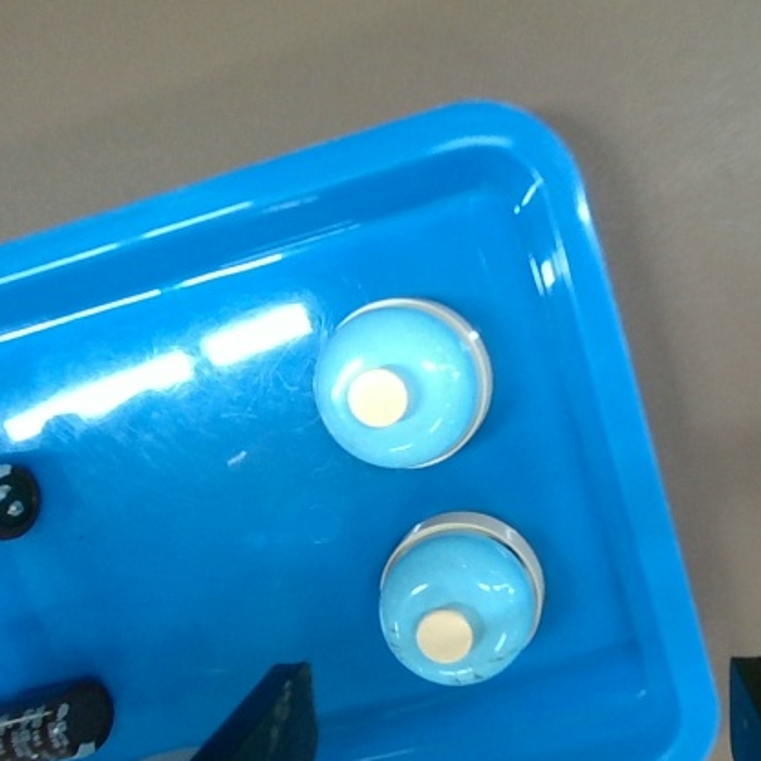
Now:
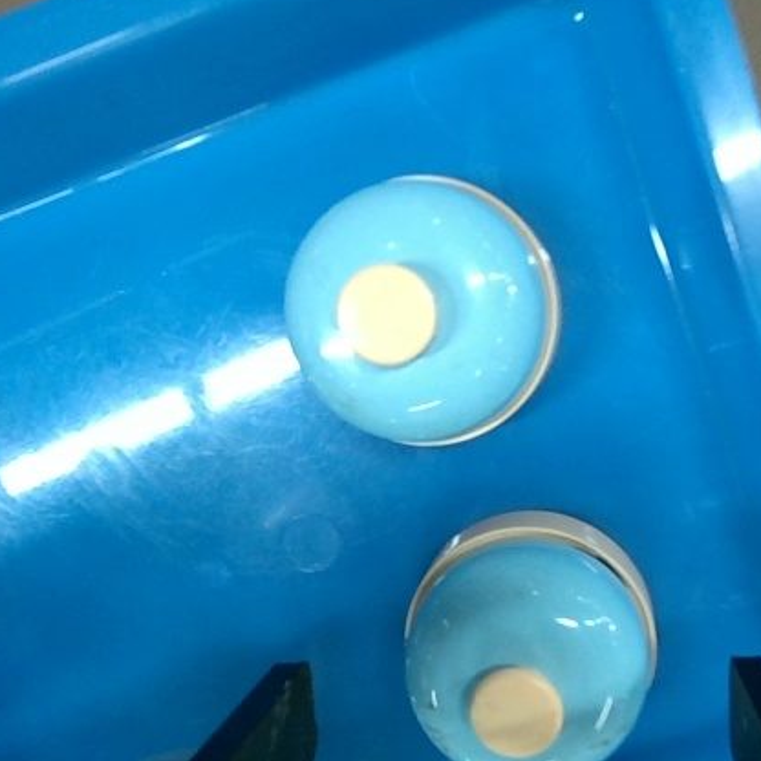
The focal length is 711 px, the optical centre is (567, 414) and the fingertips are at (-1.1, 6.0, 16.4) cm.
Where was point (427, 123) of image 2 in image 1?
[410, 258]
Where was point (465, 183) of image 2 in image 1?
[431, 304]
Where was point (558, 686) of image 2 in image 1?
[472, 623]
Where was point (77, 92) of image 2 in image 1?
[207, 233]
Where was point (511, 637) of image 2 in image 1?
[446, 592]
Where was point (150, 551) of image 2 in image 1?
[210, 522]
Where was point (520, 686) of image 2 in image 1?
[448, 622]
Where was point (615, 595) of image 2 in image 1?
[514, 571]
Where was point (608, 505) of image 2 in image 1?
[519, 511]
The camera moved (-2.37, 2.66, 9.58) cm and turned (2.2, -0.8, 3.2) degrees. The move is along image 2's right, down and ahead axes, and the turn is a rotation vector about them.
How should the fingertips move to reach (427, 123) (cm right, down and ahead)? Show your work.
In image 1: (410, 258)
Lens distortion: small
Corrected for the turn = (410, 258) rotated by (-2.2, 0.8, -3.2) degrees = (414, 295)
Parallax in y = 295 - 123 = 172 px
Pixels from centre = 295 - 414 = -119 px
Depth = (focal length · move down - pixels from centre · move ahead) / parallax = (711 · 2.66 - (-119) · 9.58) / 172 = (1891.26 - (-1140.02)) / 172 = 3031.28 / 172 = 17.6 cm
Right of the camera = (x - centre x) · depth / focal length = (427 - 567) · 17.6 / 711 = -3.5 cm
Down from the camera = (y - centre y) · depth / focal length = (123 - 414) · 17.6 / 711 = -7.2 cm
Offset = (right, down, depth) - fingertips = (-3.5, -7.2, 17.6) - (-1.1, 6.0, 16.4) = (-2.4, -13.2, 1.2) cm
Between the fingers? no
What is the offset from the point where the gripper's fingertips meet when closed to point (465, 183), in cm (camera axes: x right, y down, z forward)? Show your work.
In image 1: (431, 304)
Lens distortion: small
Corrected for the turn = (431, 304) rotated by (-2.2, 0.8, -3.2) degrees = (437, 339)
Parallax in y = 339 - 183 = 156 px
Pixels from centre = 339 - 414 = -75 px
Depth = (focal length · move down - pixels from centre · move ahead) / parallax = (711 · 2.66 - (-75) · 9.58) / 156 = (1891.26 - (-718.5)) / 156 = 2609.76 / 156 = 16.7 cm
Right of the camera = (x - centre x) · depth / focal length = (465 - 567) · 16.7 / 711 = -2.4 cm
Down from the camera = (y - centre y) · depth / focal length = (183 - 414) · 16.7 / 711 = -5.4 cm
Offset = (right, down, depth) - fingertips = (-2.4, -5.4, 16.7) - (-1.1, 6.0, 16.4) = (-1.3, -11.4, 0.3) cm
Between the fingers? no
